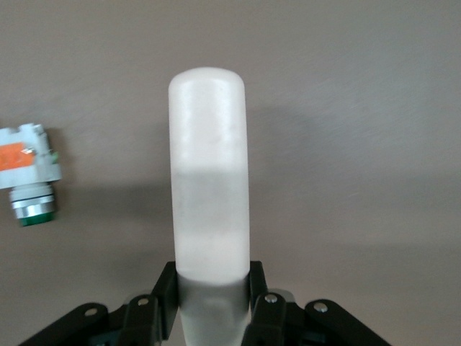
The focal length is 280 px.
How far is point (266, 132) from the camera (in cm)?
23.2
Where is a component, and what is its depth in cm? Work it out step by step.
Position in the image: (29, 166)
Edges: (30, 123), (30, 225)
Span in the image = 225 - 123 = 102 px
True span ≈ 8.6 cm
Distance from the camera = focal length · true span / span in the image = 280 · 8.6 / 102 = 23.6 cm
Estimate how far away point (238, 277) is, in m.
0.139
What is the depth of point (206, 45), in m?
0.230
